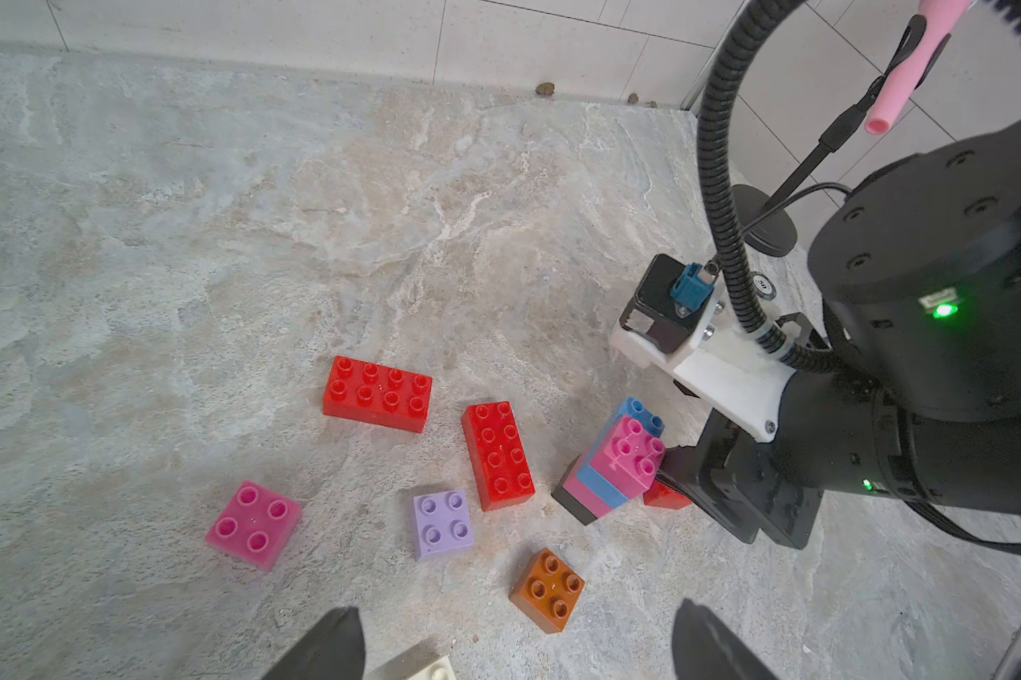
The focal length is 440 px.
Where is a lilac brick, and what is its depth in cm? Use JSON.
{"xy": [443, 525], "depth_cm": 24.9}
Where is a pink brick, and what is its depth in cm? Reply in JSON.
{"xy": [249, 534], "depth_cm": 21.7}
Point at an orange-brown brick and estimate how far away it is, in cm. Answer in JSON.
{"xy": [545, 594], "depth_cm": 24.9}
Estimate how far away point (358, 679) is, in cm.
9.2
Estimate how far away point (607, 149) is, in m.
0.544
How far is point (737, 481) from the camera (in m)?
0.214
